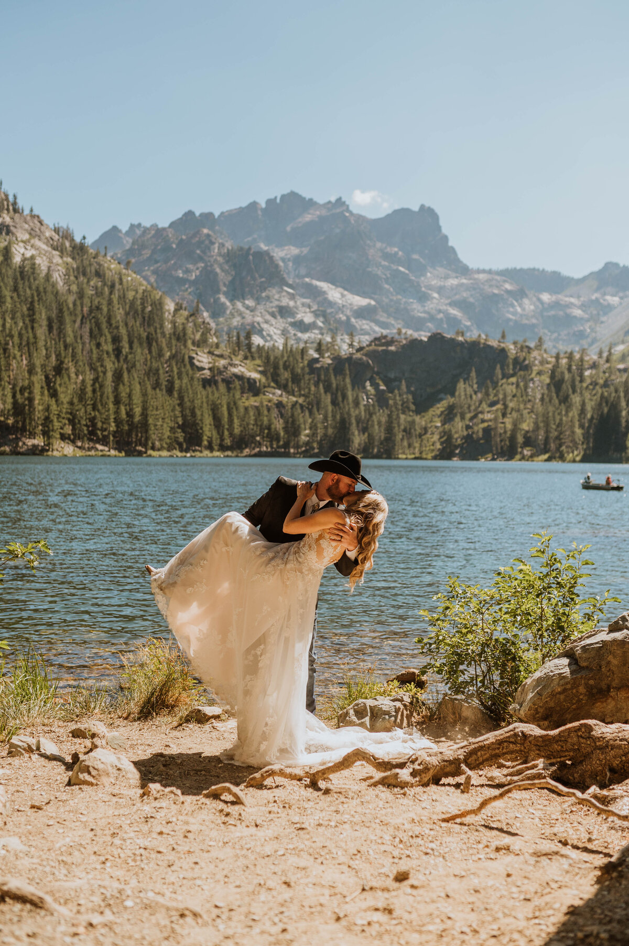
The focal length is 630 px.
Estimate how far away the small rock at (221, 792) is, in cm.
515.6
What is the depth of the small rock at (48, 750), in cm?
635.5
